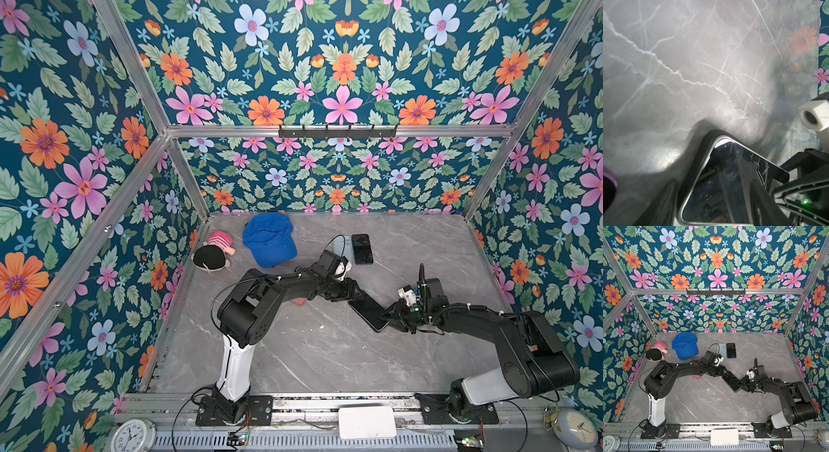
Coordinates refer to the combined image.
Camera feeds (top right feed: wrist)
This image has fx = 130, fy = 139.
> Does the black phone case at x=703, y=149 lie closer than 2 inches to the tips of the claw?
yes
